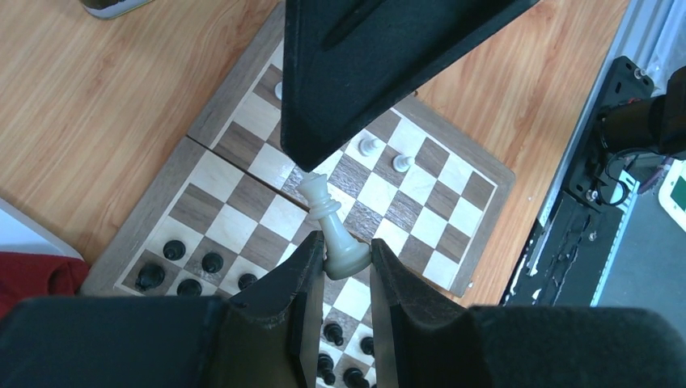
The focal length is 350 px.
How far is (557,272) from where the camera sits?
0.411 m

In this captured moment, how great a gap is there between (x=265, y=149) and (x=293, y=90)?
194 mm

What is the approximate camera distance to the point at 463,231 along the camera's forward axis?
1.131 feet

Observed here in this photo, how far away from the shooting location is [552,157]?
1.359ft

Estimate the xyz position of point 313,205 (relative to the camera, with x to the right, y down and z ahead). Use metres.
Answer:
(-0.013, 0.003, 0.128)

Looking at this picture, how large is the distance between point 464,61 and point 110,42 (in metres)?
0.335

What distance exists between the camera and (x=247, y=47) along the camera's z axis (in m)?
0.287

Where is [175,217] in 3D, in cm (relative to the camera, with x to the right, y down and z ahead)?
(-13.3, 1.6, 26.6)

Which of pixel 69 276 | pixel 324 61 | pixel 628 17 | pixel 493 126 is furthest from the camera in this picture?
pixel 628 17

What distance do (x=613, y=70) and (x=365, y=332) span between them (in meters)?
0.446

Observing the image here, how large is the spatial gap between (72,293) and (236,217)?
0.120m

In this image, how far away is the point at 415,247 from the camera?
12.91 inches

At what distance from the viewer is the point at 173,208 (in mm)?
266

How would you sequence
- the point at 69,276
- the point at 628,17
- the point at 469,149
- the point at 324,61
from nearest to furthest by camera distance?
the point at 324,61
the point at 69,276
the point at 469,149
the point at 628,17

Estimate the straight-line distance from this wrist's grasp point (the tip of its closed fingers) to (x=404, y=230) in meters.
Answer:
0.184

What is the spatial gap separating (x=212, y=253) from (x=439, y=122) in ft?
0.779

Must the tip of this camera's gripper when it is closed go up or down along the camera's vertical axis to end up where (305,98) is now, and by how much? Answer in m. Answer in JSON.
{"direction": "up", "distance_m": 0.047}

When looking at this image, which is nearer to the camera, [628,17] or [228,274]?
[228,274]

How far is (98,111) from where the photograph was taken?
275 millimetres

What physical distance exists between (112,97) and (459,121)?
32.5 cm

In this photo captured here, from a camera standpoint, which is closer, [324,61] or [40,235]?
[324,61]

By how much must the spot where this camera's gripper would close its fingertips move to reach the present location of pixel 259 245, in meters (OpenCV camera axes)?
(-0.073, 0.021, 0.136)

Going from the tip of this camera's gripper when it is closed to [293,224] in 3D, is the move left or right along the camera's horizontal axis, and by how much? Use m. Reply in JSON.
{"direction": "left", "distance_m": 0.046}

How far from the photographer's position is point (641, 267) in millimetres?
454

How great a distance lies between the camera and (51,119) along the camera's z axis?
26.6cm

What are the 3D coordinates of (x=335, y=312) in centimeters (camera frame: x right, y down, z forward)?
(-1.2, 10.0, 30.4)

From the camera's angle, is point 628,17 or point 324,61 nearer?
point 324,61
